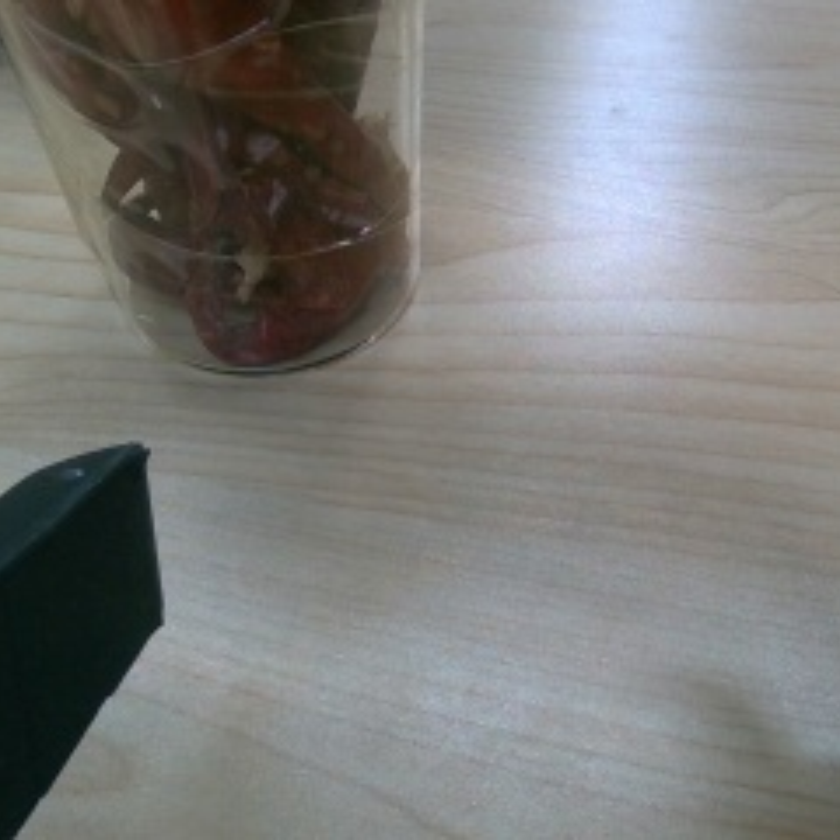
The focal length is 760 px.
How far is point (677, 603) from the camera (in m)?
0.122
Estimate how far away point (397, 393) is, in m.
0.147
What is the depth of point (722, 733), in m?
0.109
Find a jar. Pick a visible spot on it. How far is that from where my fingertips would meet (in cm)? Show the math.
Where the fingertips would meet: at (513, 464), depth ≈ 11.2 cm
Jar: at (225, 110), depth ≈ 10.9 cm
Ahead = object depth - fingertip depth = 10.9 - 11.2 = -0.3 cm
Right of the fingertips ≈ -4.1 cm
Down from the fingertips ≈ -5.1 cm
Straight-line distance = √(ahead² + right² + down²) = √((-0.3)² + (-4.1)² + (-5.1)²) = 6.6 cm
